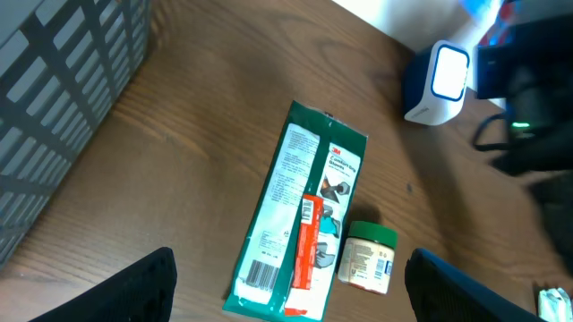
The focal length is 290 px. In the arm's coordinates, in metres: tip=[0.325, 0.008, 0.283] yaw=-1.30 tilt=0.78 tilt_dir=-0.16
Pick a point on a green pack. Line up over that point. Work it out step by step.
Green pack: at (319, 152)
Where the gripper would land: (195, 239)
Gap right in the image ≈ 0.163 m
Gap up in the image ≈ 0.126 m
Image right, in the arm's axes = (cos(yaw), sin(yaw)) = (cos(-1.30), sin(-1.30)) = (0.267, -0.964)
Image up, in the arm's axes = (-sin(yaw), cos(yaw)) = (0.964, 0.267)
Move = gap right × image right + gap up × image up = 0.163 × (0.267, -0.964) + 0.126 × (0.964, 0.267) = (0.165, -0.123) m
New position = tip + move = (0.325, 0.008) + (0.165, -0.123) = (0.490, -0.115) m
Length of the move = √(0.165² + (-0.123)²) = 0.206 m
Lined up before moving (within 0.02 m)? 0.206 ≥ 0.02, so no
